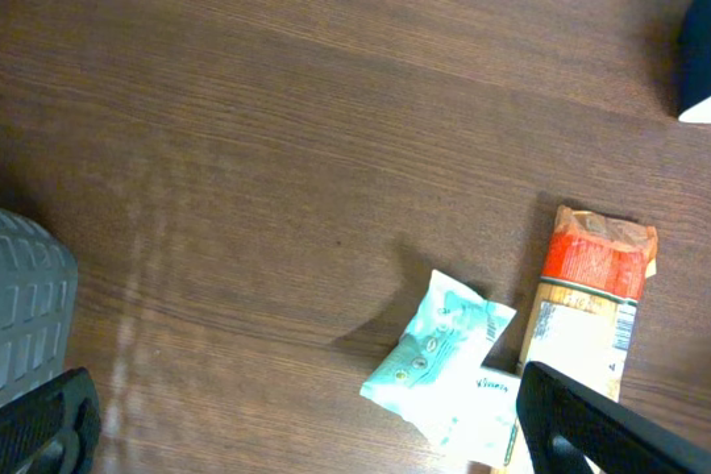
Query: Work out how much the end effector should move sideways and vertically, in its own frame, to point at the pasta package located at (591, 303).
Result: Right 233 millimeters, down 131 millimeters.
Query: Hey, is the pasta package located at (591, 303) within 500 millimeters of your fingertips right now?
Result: Yes.
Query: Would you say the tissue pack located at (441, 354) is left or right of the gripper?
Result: Right.
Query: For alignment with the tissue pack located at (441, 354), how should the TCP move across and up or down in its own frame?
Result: Right 104 millimeters, down 160 millimeters.
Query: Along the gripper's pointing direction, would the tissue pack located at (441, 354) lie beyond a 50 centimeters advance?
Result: No.
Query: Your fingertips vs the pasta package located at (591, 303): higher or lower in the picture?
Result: Lower.
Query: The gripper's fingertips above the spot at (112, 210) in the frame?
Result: No.
